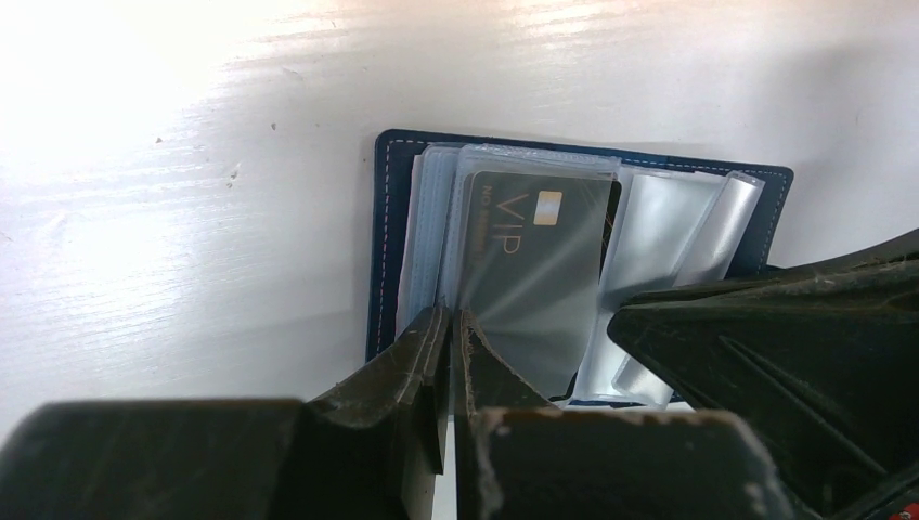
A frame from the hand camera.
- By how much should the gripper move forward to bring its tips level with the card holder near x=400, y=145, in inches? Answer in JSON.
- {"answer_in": 1.2}
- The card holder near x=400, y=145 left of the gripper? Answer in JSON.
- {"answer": true}
